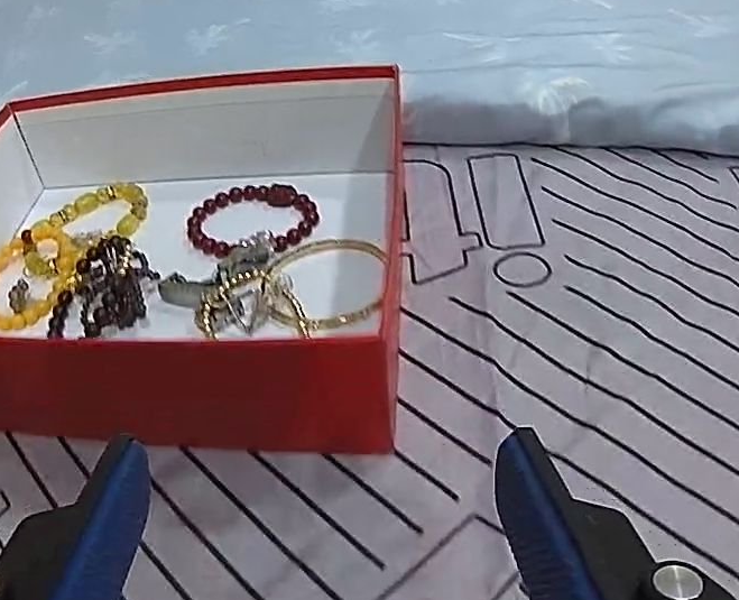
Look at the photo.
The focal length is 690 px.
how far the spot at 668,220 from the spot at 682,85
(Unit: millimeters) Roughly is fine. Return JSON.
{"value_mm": 98}

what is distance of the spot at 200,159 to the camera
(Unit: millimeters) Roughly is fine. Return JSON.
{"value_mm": 380}

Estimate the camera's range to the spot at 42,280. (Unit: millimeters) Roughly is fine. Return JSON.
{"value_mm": 337}

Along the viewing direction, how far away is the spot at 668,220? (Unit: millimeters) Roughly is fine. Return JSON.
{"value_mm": 333}

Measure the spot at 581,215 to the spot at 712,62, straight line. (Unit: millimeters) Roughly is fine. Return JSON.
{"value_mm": 166}

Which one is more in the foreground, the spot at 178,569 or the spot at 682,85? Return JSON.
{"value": "spot at 178,569"}

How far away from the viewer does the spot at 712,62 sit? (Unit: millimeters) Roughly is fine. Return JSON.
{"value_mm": 392}

